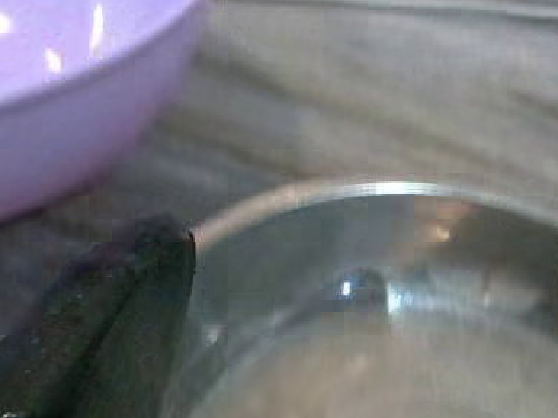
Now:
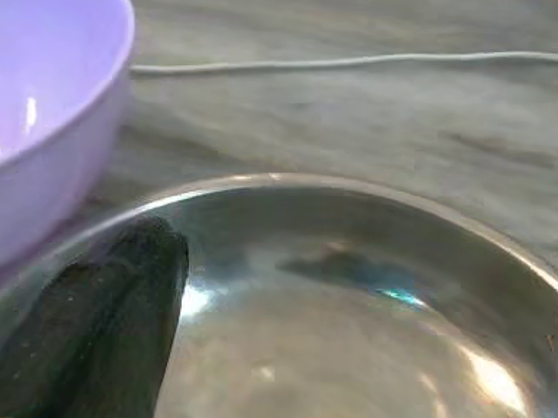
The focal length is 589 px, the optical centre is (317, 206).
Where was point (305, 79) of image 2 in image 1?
[370, 18]
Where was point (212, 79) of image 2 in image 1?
[274, 8]
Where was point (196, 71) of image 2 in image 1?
out of view
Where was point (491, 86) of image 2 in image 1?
out of view
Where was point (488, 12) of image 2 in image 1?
out of view
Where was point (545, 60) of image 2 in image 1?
out of view
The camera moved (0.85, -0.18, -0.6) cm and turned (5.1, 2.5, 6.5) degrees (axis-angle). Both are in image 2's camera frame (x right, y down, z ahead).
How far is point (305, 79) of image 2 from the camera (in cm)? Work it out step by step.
Same point in image 1: (370, 18)
Lens distortion: small
With the camera's turn undone = (370, 18) rotated by (-5.1, -2.5, -6.5) degrees = (325, 71)
Parallax in x = 325 - 305 = 20 px
Pixels from centre = 325 - 317 = 8 px
Depth = (focal length * move right - pixels from centre * move ahead) / parallax = (589 * 0.85 - 8 * (-0.6)) / 20 = (500.65 - (-4.8)) / 20 = 505.45 / 20 = 25.3 cm
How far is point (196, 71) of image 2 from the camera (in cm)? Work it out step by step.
Same point in image 1: out of view, so can't triangulate
Depth by eye ≈ 25.0 cm
